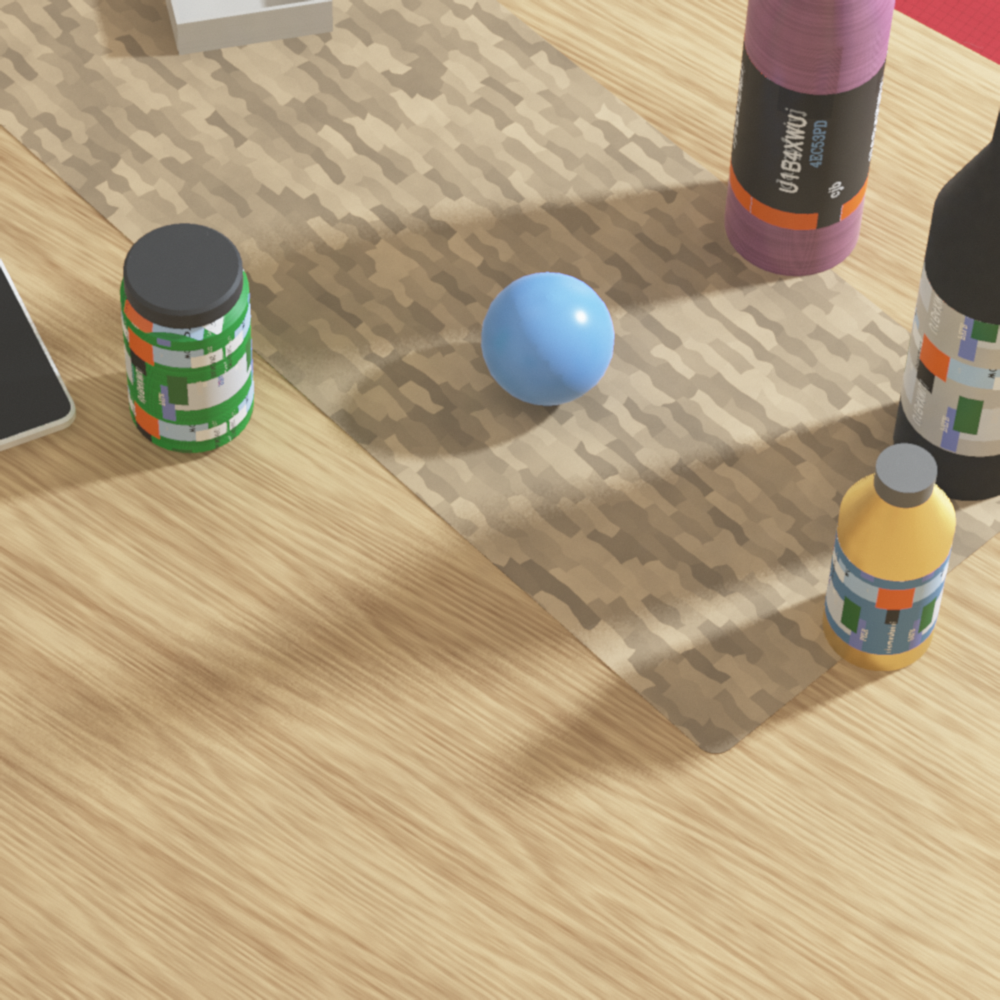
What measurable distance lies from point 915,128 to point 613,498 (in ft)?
1.04

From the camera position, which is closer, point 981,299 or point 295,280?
point 981,299

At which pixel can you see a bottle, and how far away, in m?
(889, 562), 1.927 m

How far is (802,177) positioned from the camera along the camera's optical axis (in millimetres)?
2089

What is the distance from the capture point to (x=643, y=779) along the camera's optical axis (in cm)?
196.4

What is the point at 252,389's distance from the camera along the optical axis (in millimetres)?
2073

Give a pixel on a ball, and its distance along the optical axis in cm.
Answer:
(547, 339), 204.6 cm

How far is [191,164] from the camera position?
2.19m

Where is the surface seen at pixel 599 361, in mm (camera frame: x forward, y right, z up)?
(2062, 53, 73)

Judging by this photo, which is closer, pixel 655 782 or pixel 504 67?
pixel 655 782

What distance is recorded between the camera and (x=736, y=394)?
2.11m

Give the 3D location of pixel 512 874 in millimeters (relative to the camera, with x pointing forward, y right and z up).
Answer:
(1929, 6, -185)

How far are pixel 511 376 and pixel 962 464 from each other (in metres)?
0.24

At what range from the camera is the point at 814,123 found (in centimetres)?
205.3

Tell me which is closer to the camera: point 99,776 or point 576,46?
point 99,776

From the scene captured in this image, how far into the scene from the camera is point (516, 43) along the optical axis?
2253mm

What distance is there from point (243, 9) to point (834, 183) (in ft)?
1.26

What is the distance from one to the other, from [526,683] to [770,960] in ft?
0.65

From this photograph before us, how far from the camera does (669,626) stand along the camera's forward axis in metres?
2.02
